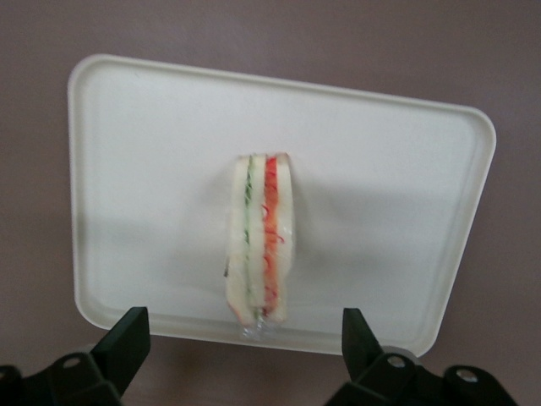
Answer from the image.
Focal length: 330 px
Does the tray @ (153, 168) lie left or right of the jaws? I'm going with left.
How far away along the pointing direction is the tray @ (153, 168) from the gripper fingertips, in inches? Approximately 6.2 in.
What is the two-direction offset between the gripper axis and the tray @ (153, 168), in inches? Move the gripper 3.9 in left and 2.5 in up.
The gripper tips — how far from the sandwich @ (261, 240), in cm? About 9.7 cm from the sandwich @ (261, 240).
